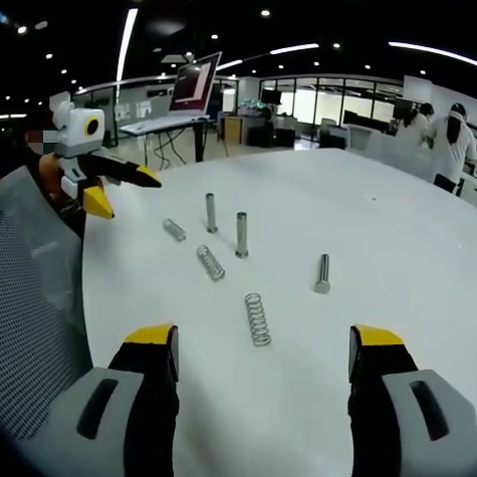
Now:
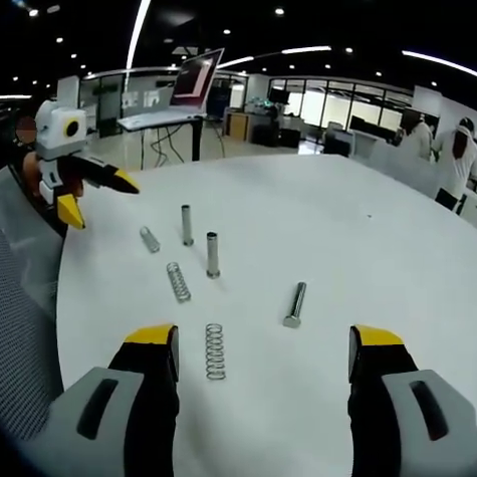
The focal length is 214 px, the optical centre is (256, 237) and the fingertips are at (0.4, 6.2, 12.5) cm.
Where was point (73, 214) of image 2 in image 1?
[102, 204]
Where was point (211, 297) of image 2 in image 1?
[243, 274]
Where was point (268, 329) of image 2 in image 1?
[302, 296]
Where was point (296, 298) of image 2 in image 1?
[322, 267]
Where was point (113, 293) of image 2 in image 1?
[145, 280]
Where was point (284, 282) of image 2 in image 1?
[307, 256]
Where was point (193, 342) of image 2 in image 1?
[231, 316]
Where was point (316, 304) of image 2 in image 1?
[340, 276]
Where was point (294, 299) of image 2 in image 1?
[321, 268]
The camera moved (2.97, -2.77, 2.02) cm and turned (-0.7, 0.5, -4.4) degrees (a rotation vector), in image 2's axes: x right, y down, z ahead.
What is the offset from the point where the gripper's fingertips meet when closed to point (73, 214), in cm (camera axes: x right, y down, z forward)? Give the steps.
Match in image 1: (102, 204)
Lens distortion: too large to triangulate
Depth ~ 16.4 cm
Right of the camera ~ -19.4 cm
Down from the camera ~ -2.4 cm
From the fingertips = (right, down, depth) - fingertips = (-19.4, -2.4, 16.4) - (0.4, 6.2, 12.5) = (-19.8, -8.6, 3.9) cm
Is that point where the fingertips would close? no
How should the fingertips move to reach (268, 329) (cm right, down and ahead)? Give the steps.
Match in image 1: (302, 296)
Lens distortion: too large to triangulate
Depth ~ 19.6 cm
Right of the camera ~ 1.2 cm
Down from the camera ~ 9.1 cm
From the fingertips = (right, down, depth) - fingertips = (1.2, 9.1, 19.6) - (0.4, 6.2, 12.5) = (0.8, 2.9, 7.1) cm
Is that point where the fingertips would close? no
